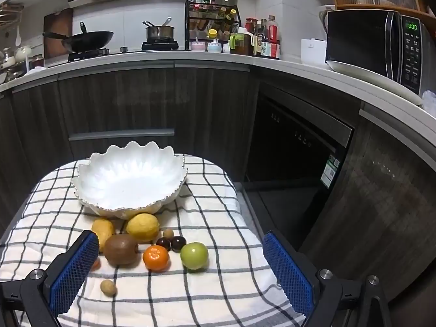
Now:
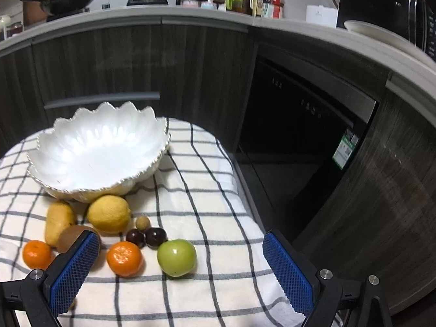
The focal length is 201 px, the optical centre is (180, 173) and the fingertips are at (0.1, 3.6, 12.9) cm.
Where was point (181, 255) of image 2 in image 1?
[198, 253]
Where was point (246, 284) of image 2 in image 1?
[246, 276]
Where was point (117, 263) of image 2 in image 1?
[151, 259]
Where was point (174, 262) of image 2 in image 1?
[193, 257]
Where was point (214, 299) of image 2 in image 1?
[222, 287]
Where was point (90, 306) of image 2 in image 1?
[128, 293]
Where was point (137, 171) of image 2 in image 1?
[164, 195]
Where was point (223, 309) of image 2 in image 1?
[228, 294]
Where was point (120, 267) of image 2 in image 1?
[153, 262]
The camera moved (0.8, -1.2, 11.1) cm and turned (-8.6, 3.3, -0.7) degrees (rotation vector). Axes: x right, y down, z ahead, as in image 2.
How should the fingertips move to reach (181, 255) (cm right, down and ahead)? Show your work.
Same point in image 1: (198, 253)
Lens distortion: small
Corrected for the turn = (198, 253) rotated by (8.6, -3.3, 0.7) degrees = (185, 220)
Parallax in y = 220 − 255 = -35 px
Pixels from centre = 220 − 173 = 47 px
Depth = (focal length × move down − pixels from centre × move ahead) ÷ parallax = (201 × (-1.2) − 47 × 11.1) ÷ (-35) = (-241.2 − 521.7) ÷ (-35) = -762.9 ÷ (-35) = 21.8 cm
Right of the camera ≈ 0.1 cm
Down from the camera ≈ 9.5 cm
From the fingertips = (right, down, depth) − fingertips = (0.1, 9.5, 21.8) − (0.1, 3.6, 12.9) = (0.0, 5.9, 8.9) cm
Between the fingers? no
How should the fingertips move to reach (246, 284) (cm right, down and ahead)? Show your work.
Same point in image 1: (246, 276)
Lens distortion: large, but it has little effect on this depth
Corrected for the turn = (246, 276) rotated by (8.6, -3.3, 0.7) degrees = (229, 240)
Parallax in y = 240 − 284 = -44 px
Pixels from centre = 240 − 173 = 67 px
Depth = (focal length × move down − pixels from centre × move ahead) ÷ parallax = (201 × (-1.2) − 67 × 11.1) ÷ (-44) = (-241.2 − 743.7) ÷ (-44) = -984.9 ÷ (-44) = 22.4 cm
Right of the camera ≈ 8.7 cm
Down from the camera ≈ 14.6 cm
From the fingertips = (right, down, depth) − fingertips = (8.7, 14.6, 22.4) − (0.1, 3.6, 12.9) = (8.6, 11.0, 9.5) cm
Between the fingers? no
